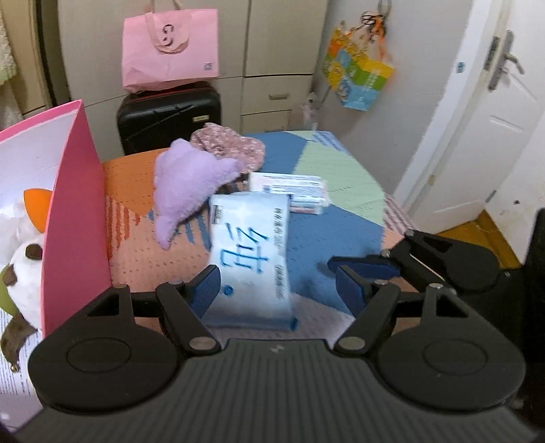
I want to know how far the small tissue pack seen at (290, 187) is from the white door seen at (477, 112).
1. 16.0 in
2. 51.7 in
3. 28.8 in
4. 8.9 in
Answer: 3
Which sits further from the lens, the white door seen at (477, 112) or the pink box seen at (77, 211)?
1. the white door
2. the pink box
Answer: 1
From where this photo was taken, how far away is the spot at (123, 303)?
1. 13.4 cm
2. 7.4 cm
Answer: 2
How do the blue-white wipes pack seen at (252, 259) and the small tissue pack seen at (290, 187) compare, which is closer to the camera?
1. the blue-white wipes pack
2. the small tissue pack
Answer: 1
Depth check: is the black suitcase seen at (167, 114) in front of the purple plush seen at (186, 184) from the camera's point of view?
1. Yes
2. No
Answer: 2
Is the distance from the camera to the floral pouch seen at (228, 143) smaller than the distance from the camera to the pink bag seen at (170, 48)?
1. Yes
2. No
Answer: 1
